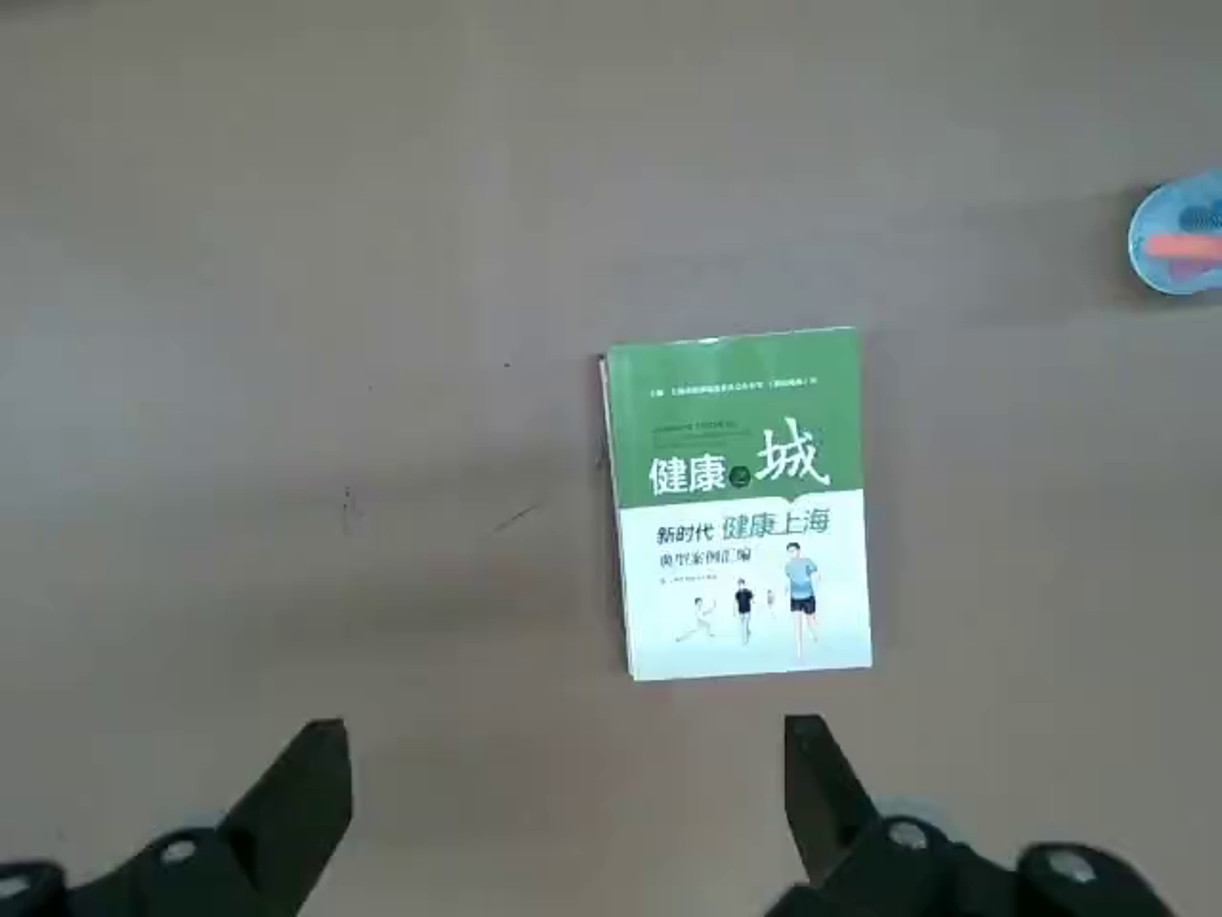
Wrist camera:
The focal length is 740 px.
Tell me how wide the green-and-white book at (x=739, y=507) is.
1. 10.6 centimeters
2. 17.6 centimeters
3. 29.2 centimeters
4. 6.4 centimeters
2
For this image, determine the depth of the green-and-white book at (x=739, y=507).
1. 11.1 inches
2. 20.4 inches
2
